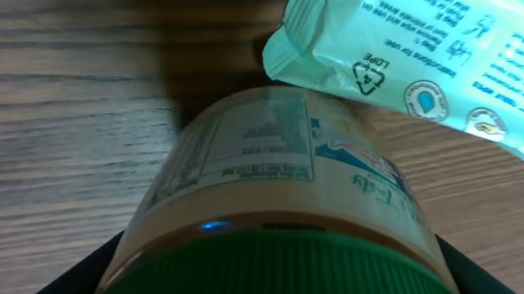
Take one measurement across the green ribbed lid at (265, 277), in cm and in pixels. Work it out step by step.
True size ≈ 5.2 cm
Edge pixels: (120, 277), (436, 277)
Size in the image = 436 − 120 = 316 px
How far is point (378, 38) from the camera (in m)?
0.096
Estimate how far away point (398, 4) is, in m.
0.091
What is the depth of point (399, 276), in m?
0.060
